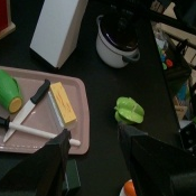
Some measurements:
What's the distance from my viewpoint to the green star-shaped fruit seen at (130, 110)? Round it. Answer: Approx. 16 in
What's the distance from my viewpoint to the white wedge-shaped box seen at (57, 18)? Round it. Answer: Approx. 16 in
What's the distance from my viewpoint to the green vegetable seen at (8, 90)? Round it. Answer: Approx. 13 in
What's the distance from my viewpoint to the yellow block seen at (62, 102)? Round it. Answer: Approx. 15 in
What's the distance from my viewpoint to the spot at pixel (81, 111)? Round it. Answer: Approx. 16 in
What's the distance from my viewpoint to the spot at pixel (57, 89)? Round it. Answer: Approx. 15 in
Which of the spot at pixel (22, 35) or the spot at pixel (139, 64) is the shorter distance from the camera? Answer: The spot at pixel (22, 35)
